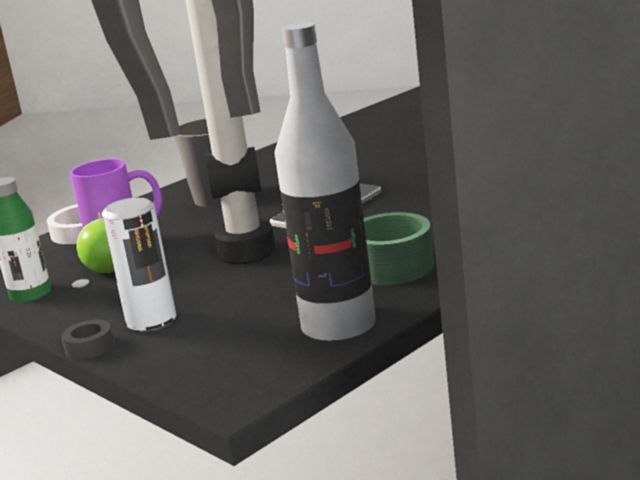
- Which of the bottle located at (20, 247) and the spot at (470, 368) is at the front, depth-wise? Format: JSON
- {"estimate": "spot at (470, 368)"}
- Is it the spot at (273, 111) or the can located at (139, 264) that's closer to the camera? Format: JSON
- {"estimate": "can located at (139, 264)"}
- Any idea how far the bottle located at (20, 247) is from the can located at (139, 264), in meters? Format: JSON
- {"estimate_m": 0.20}
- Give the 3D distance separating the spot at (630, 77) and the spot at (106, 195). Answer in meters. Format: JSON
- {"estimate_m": 0.75}
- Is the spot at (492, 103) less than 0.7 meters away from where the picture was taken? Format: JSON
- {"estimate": true}
